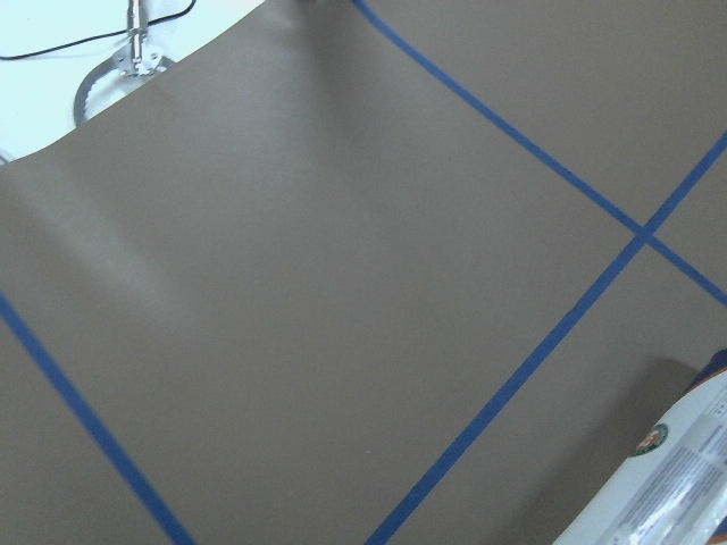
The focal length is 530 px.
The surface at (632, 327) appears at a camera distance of 0.403 meters.
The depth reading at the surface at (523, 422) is 0.371 meters.
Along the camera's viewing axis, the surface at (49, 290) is 0.386 meters out.
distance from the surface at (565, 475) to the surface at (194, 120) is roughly 0.399 meters
